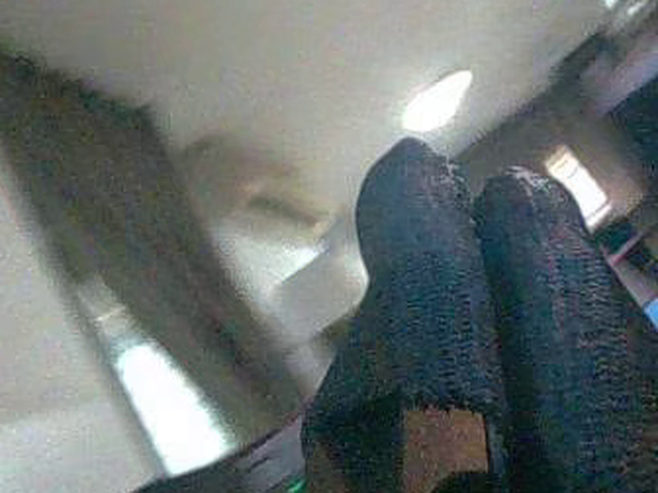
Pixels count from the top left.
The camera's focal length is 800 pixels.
1. Camera distance of the point at x=523, y=437, in centimetres? Just the number.
6.4
2. How far does the point at x=502, y=257 lie from the point of view of this shot, in centimetres? Just the number.
7.8
3. need distance the point at x=539, y=302 to the point at x=488, y=484
I need it in centimetres. Just the number.
1.8
4. Give the 3D distance separating the point at x=523, y=437 and the point at x=382, y=249. I need it in centimetres. Just the number.
2.2
5. How far is the point at x=382, y=249 from where the picture was taken, in centimetres? Just the number.
7.7
6. the point at x=488, y=484 vs the point at x=506, y=212, which is further away
point at x=506, y=212
7. Say the depth of the point at x=490, y=267. I need it in centimetres. Just the number.
7.9
